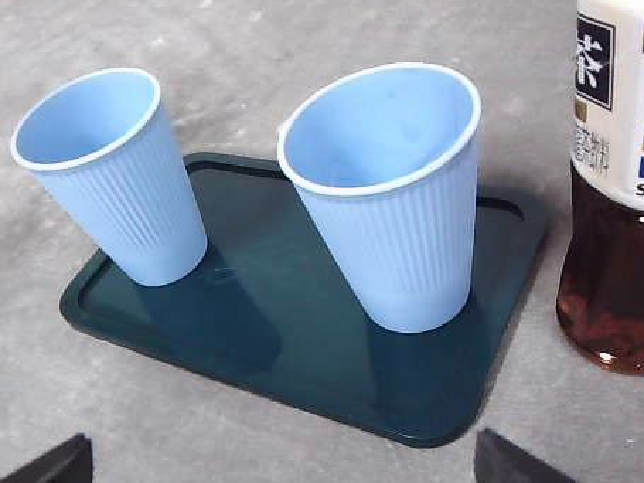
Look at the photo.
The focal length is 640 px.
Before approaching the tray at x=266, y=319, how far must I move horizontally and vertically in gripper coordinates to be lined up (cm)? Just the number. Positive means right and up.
-1.0, -6.9

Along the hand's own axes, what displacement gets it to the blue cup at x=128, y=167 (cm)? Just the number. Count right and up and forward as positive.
-8.0, +1.7, +22.4

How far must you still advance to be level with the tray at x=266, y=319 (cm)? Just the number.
22.8

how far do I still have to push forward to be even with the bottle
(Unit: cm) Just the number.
12.4

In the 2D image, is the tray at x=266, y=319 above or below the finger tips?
Above.

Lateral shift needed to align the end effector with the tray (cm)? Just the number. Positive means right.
-1.0

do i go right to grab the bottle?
Yes.

